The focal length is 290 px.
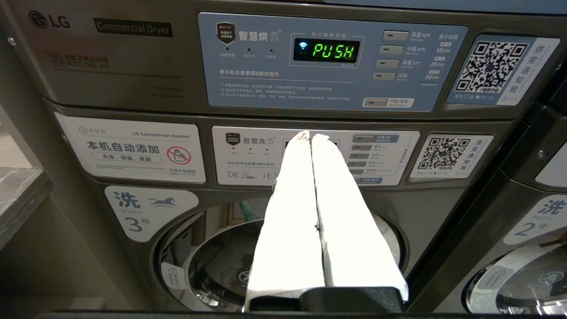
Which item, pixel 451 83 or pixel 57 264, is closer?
pixel 451 83

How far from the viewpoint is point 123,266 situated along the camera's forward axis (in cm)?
65.5

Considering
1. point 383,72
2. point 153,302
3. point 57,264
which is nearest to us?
point 383,72

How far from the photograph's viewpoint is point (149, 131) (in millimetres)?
383

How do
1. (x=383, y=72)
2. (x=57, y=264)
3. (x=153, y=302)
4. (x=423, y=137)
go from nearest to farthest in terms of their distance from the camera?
(x=383, y=72)
(x=423, y=137)
(x=57, y=264)
(x=153, y=302)

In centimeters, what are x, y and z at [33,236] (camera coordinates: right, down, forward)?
(-47.9, 13.9, 55.5)

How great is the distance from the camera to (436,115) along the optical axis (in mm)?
383

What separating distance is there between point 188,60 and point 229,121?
0.283 ft

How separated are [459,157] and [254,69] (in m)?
0.336

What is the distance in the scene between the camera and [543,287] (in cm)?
75.1

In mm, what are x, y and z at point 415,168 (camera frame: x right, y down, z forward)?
(200, 7, 449)

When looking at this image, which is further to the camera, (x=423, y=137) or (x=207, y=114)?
(x=423, y=137)

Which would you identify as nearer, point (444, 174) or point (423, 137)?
point (423, 137)

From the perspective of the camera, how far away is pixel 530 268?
27.24 inches

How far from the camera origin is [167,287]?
0.657 m

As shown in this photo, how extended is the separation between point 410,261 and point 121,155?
0.605 m

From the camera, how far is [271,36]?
0.300 m

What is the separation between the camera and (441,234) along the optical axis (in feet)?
2.273

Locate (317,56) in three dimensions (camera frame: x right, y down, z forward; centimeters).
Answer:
(3.6, -11.5, 31.8)

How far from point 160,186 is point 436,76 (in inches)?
16.16

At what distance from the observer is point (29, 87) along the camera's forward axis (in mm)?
374

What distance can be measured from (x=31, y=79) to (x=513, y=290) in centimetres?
108.0

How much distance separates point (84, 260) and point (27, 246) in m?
0.105
